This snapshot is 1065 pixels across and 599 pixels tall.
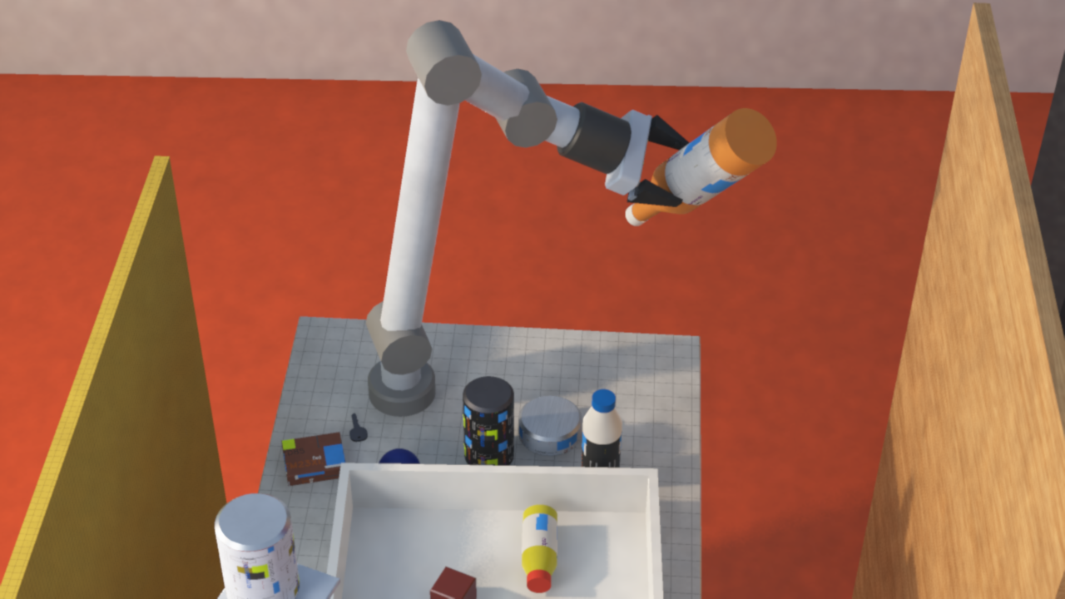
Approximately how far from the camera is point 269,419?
3726 millimetres

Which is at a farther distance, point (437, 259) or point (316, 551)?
point (437, 259)

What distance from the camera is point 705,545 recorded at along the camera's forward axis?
3.48 meters

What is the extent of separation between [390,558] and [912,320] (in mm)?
802

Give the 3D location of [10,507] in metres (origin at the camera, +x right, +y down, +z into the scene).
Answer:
(-1.034, 0.411, 3.546)

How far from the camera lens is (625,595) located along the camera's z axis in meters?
2.20

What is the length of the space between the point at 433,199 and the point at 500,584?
1.587ft

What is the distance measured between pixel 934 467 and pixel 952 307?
213 millimetres

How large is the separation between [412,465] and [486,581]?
17.4cm

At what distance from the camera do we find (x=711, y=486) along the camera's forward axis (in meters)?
3.60

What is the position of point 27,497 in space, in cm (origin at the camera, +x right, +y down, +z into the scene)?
(-100.5, 39.4, 356.5)

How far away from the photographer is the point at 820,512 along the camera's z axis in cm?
355.0

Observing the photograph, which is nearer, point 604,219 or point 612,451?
point 612,451

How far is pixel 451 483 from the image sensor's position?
2.27 m

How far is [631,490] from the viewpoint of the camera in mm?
2272

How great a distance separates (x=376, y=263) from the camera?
4.09 m
